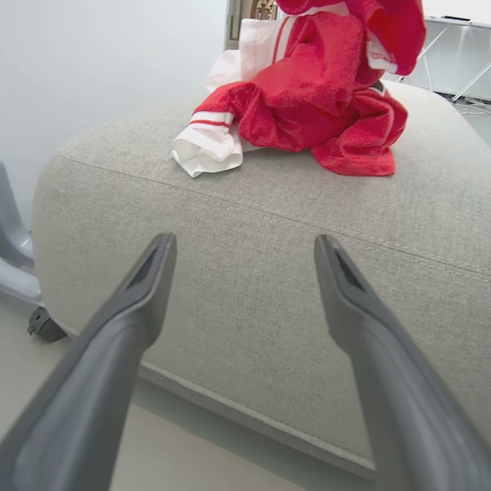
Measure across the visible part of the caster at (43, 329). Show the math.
Real size ≈ 5.4 cm
Edge pixels: (31, 315), (53, 341)
Size in the image = √((53 - 31)² + (341 - 315)²) = 34 px
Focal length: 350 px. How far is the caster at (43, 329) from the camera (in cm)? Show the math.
Distance from the camera = focal length · real size / size in the image = 350 · 5.4 / 34 = 55.6 cm
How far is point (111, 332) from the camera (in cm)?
7.0
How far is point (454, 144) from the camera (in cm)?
40.7
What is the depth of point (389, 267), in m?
0.260
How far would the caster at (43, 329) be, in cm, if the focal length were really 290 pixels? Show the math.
Distance from the camera = focal length · real size / size in the image = 290 · 5.4 / 34 = 46.1 cm
